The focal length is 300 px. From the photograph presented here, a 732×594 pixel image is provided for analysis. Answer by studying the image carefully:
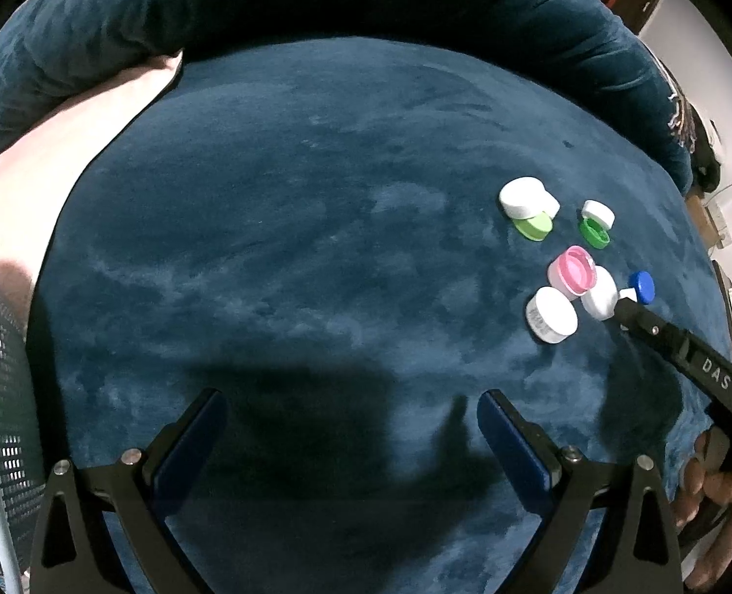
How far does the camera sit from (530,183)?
0.17 meters

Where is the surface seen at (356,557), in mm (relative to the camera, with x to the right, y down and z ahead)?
(-3, 116, 97)

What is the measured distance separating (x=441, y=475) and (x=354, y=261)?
110mm

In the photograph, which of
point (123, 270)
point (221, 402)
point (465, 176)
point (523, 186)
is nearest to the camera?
point (221, 402)

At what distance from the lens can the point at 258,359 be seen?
12.3 centimetres

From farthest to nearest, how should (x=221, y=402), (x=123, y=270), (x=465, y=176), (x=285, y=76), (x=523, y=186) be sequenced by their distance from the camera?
1. (x=285, y=76)
2. (x=465, y=176)
3. (x=523, y=186)
4. (x=123, y=270)
5. (x=221, y=402)

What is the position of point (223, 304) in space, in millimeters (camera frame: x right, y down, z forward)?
(-66, 3, 128)

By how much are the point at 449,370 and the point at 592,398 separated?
106 millimetres

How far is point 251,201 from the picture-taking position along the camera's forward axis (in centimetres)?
15.5

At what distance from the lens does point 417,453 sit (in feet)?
0.39

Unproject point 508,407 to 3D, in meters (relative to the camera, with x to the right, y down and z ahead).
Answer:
(0.050, 0.038, 0.092)

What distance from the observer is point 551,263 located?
175 mm

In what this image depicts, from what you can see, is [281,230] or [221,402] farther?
[281,230]

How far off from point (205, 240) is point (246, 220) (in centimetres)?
2.5

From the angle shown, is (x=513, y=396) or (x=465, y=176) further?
(x=465, y=176)

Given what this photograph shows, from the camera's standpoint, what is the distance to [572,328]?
13.4cm

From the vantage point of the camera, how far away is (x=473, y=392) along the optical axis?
13.1 cm

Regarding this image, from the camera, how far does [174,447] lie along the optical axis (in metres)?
0.07

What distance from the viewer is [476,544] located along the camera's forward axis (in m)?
0.10

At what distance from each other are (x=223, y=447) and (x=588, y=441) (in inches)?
7.85

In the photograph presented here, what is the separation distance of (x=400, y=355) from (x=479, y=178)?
0.15 m

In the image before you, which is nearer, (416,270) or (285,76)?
(416,270)

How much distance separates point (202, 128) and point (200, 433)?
220 millimetres
